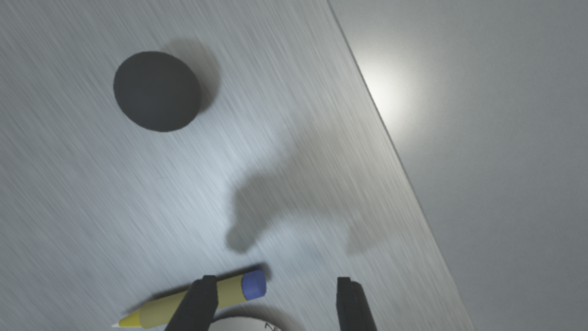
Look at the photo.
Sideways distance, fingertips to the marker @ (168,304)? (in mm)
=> Left 76 mm.
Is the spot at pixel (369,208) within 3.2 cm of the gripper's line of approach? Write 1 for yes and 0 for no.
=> 0
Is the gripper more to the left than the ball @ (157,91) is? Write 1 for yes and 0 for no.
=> 0
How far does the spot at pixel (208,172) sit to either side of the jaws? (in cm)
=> Left 5 cm.
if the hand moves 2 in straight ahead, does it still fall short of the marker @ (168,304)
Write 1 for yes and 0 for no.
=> 0
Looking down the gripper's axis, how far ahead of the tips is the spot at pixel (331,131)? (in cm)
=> Approximately 3 cm.
